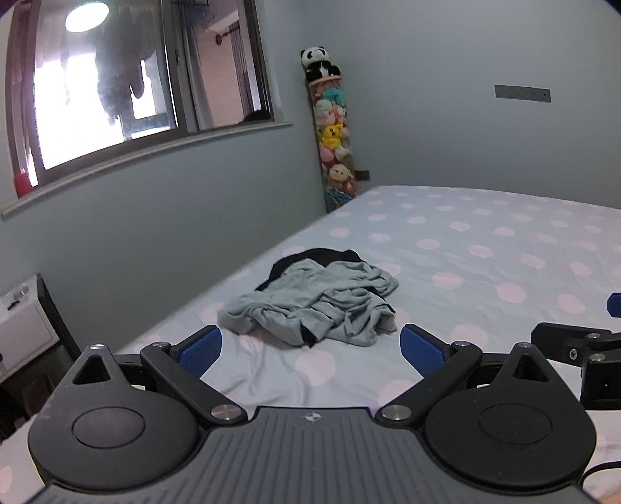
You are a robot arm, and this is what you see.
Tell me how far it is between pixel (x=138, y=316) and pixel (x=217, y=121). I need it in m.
2.080 m
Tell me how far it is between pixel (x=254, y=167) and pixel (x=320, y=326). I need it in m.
1.500 m
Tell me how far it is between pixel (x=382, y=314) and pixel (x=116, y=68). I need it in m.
1.799 m
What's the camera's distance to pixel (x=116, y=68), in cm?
109.6 cm
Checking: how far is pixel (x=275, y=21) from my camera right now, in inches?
65.6 in
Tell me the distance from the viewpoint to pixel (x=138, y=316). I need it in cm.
127.9 cm
